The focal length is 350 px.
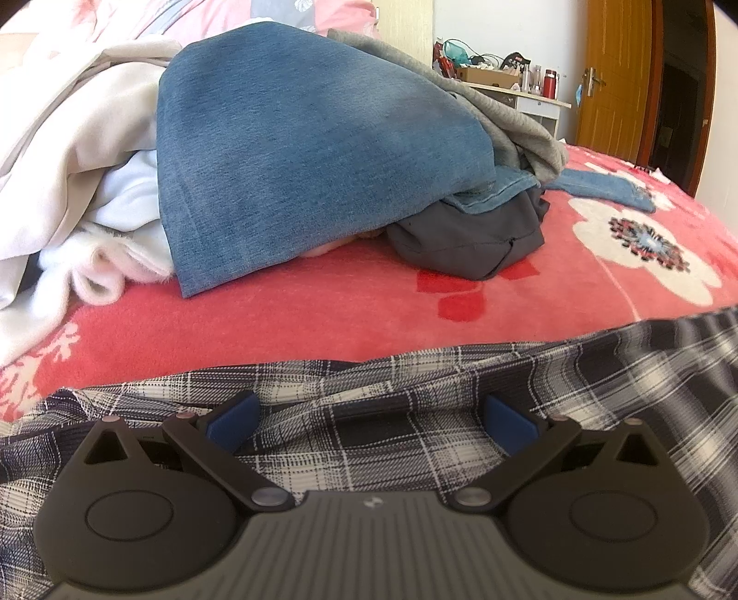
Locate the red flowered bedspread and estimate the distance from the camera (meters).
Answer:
[322, 314], 0.201 meters

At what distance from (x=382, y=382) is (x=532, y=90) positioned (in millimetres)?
2186

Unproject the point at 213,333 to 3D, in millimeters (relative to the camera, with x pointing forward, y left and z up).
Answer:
(185, 92, -10)

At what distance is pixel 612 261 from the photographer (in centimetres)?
27.8

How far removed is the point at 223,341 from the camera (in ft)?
0.59

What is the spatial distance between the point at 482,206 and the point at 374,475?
25.6cm

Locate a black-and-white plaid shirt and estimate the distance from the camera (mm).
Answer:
(415, 415), 132 mm

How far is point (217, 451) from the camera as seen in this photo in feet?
0.25

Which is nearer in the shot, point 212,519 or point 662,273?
point 212,519

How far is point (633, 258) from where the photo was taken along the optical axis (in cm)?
28.7

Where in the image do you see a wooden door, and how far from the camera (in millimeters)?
[613, 78], 1358 millimeters

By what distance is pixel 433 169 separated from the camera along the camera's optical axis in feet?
0.73

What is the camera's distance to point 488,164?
0.27 metres

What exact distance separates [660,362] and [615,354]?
0.104 feet

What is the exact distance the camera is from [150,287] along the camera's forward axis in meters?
0.22

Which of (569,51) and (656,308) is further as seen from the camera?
(569,51)

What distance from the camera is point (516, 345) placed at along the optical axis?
0.16 meters

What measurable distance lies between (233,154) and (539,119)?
2142 millimetres

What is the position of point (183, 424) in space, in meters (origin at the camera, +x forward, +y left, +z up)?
(0.085, 0.054, -0.031)

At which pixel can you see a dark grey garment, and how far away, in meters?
(475, 240), 0.248 meters

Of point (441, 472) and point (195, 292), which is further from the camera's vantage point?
point (195, 292)

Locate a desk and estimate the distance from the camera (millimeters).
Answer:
(516,97), 1582 millimeters
